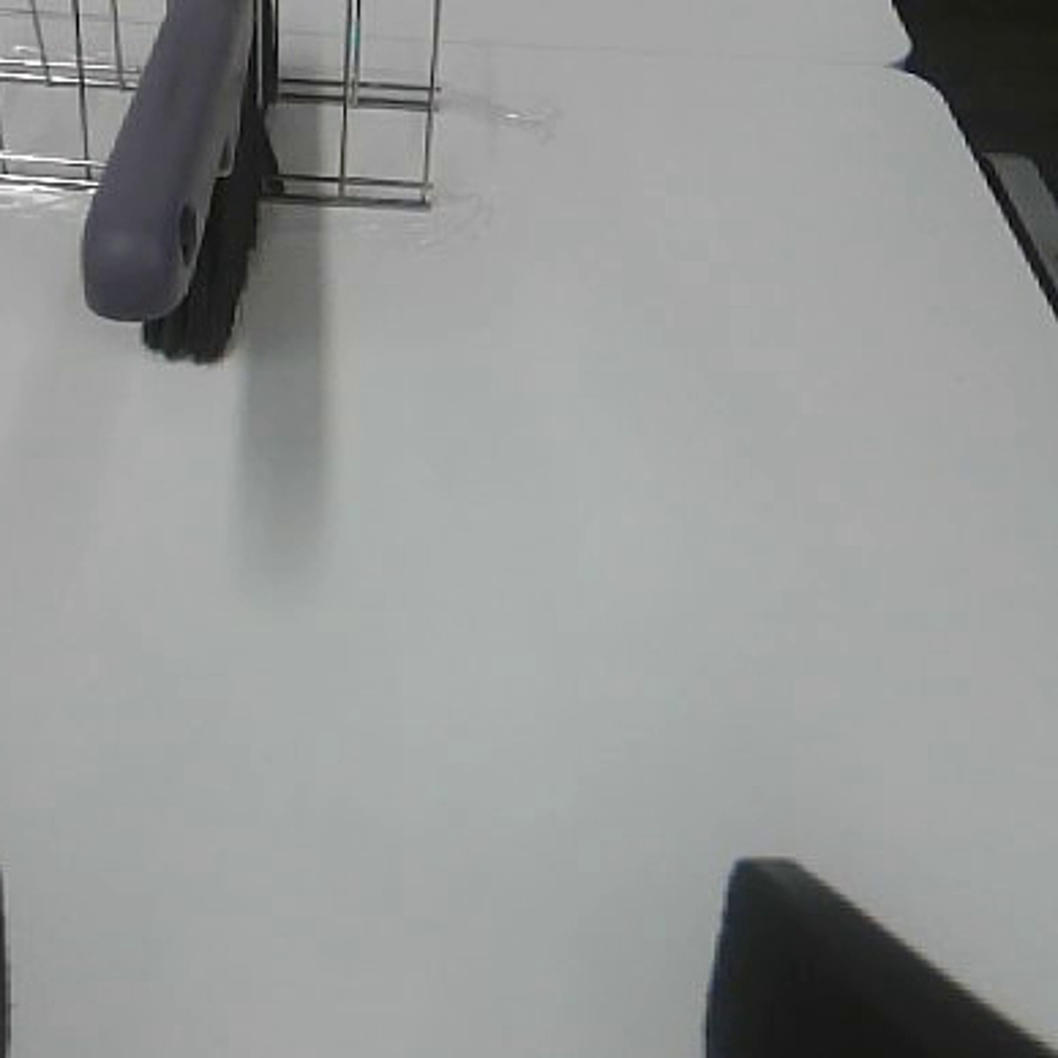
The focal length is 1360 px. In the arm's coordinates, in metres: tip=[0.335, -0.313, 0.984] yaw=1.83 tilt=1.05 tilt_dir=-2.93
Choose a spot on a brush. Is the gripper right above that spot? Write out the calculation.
Brush: at (164, 192)
Going straight down, the gripper lands: below the picture
Gap right in the picture ≈ -0.039 m
Gap up in the picture ≈ 0.262 m
Picture right, in the arm's axes = (cos(yaw), sin(yaw)) = (cos(1.83), sin(1.83)) = (-0.256, 0.967)
Picture up, in the arm's axes = (-sin(yaw), cos(yaw)) = (-0.967, -0.256)
Move = gap right * picture right + gap up * picture up = -0.039 * (-0.256, 0.967) + 0.262 * (-0.967, -0.256) = (-0.243, -0.105) m
Target = tip + move = (0.335, -0.313) + (-0.243, -0.105) = (0.092, -0.418) m
Distance to move = sqrt((-0.243)^2 + (-0.105)^2) = 0.265 m
Lined up (within 0.02 m)? 0.265 >= 0.02, so no
